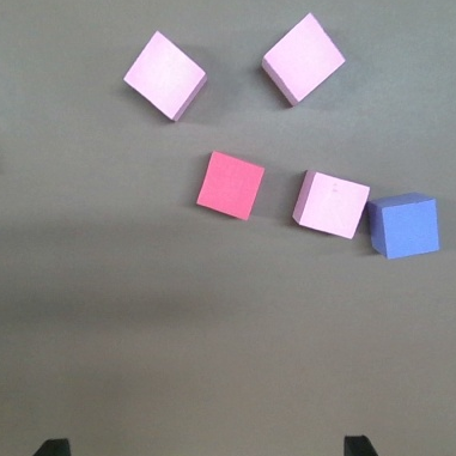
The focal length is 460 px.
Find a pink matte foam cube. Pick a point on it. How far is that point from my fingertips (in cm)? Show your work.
Where the fingertips would meet: at (209, 443), depth: about 16.4 cm
Pink matte foam cube: at (163, 74), depth: about 47.3 cm
Forward = object depth - fingertip depth = 47.3 - 16.4 = 30.9 cm
Right of the fingertips: about -6.8 cm
Down from the fingertips: about -26.5 cm
Straight-line distance = sqrt(forward^2 + right^2 + down^2) = sqrt(30.9^2 + (-6.8)^2 + (-26.5)^2) = 41.3 cm
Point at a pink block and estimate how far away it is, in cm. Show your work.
Position in the image: (232, 180)
Edges: (221, 212), (239, 159)
Size in the image = sqrt((239 - 221)^2 + (212 - 159)^2) = 56 px
True size: about 6.1 cm
Depth = focal length * true size / size in the image = 460 * 6.1 / 56 = 50.1 cm
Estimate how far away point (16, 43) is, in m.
0.518
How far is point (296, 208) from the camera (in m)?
0.555
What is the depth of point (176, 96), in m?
0.479
